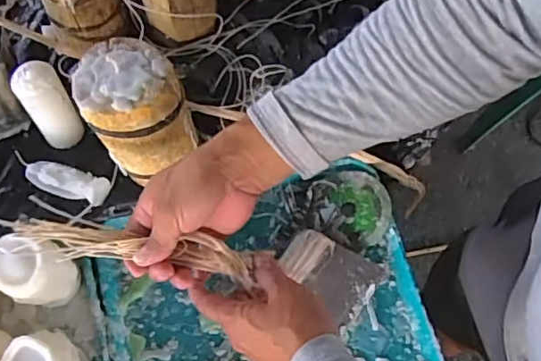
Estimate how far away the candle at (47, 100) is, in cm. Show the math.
Edge pixels: (22, 63), (75, 146)
Real size ≈ 10.9 cm
Size in pixels = √((75 - 22)² + (146 - 63)²) = 98 px
Focal length ≈ 550 px
Distance = focal length · real size / size in pixels = 550 · 10.9 / 98 = 61.2 cm
